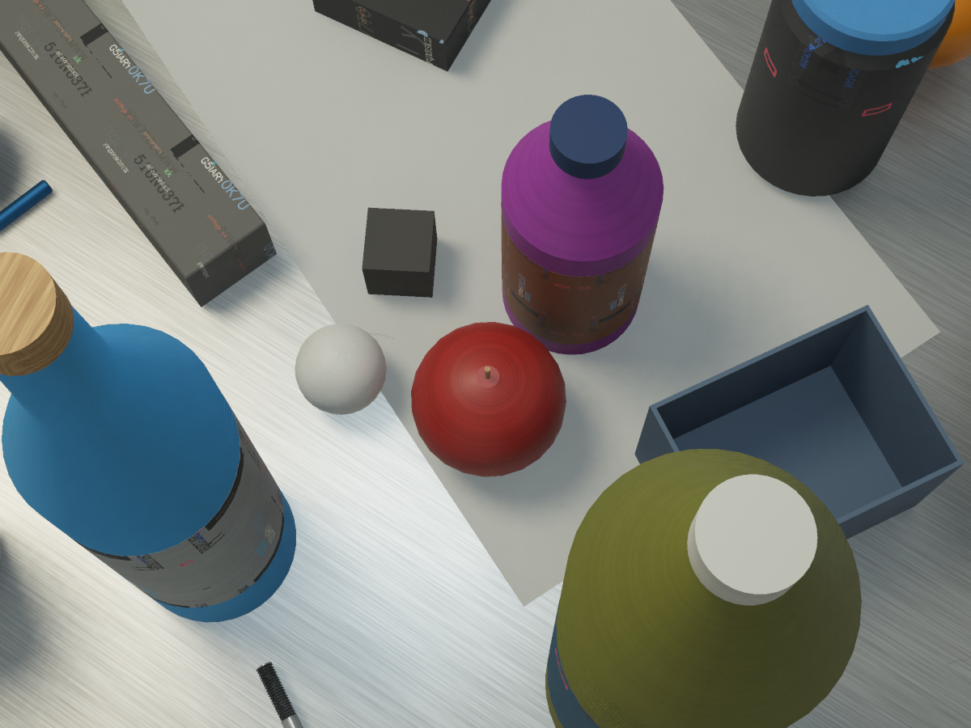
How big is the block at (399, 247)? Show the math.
Physical size ≈ 4.3 cm
Edges: (397, 295), (401, 210)
Apparent size = √((401 − 397)² + (295 − 210)²) = 85 px
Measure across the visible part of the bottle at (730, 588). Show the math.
Physical size ≈ 8.7 cm
Edges: (561, 588), (859, 588)
Apparent size = 859 − 561 = 298 px
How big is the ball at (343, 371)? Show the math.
Physical size ≈ 4.2 cm
Edges: (302, 344), (378, 394)
Apparent size = √((378 − 302)² + (394 − 344)²) = 91 px
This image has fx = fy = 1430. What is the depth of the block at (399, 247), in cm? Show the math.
Depth = focal length × physical size / apparent size = 1430 × 4.3 / 85 = 72.3 cm
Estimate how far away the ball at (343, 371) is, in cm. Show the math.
Depth = focal length × physical size / apparent size = 1430 × 4.2 / 91 = 66.0 cm
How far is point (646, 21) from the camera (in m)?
0.76
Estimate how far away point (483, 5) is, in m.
0.75
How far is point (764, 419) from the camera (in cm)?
68.2
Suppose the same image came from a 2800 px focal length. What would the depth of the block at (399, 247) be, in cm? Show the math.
Depth = focal length × physical size / apparent size = 2800 × 4.3 / 85 = 141.6 cm
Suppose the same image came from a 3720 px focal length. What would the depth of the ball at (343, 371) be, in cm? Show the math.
Depth = focal length × physical size / apparent size = 3720 × 4.2 / 91 = 171.7 cm
